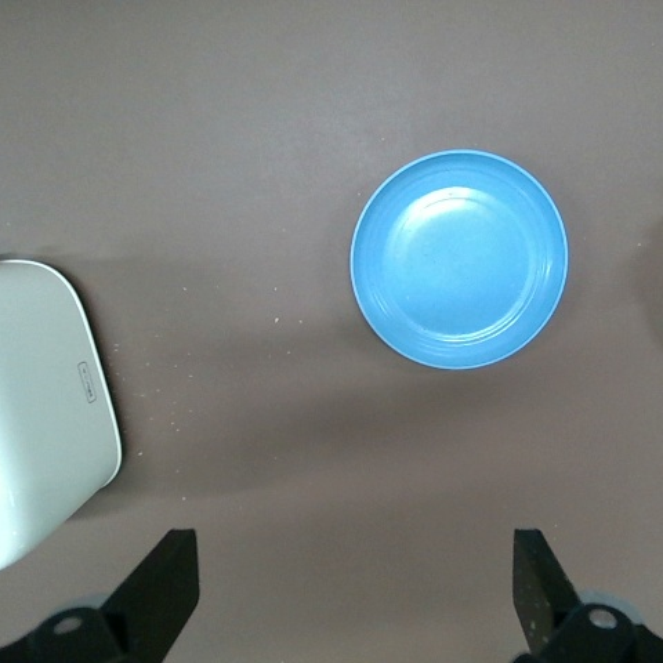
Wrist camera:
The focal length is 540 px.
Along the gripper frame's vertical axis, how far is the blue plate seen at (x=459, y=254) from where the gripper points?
Up 4.3 inches
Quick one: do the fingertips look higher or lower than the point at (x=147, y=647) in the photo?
Higher
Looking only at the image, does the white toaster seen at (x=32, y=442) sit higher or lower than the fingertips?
Higher
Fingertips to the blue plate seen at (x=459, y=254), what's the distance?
14.6 inches
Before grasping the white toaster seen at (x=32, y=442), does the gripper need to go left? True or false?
True
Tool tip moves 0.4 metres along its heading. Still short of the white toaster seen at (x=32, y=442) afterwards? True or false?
False
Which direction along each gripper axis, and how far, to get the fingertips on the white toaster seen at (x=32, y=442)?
Left 10.2 inches / down 1.5 inches / forward 9.1 inches
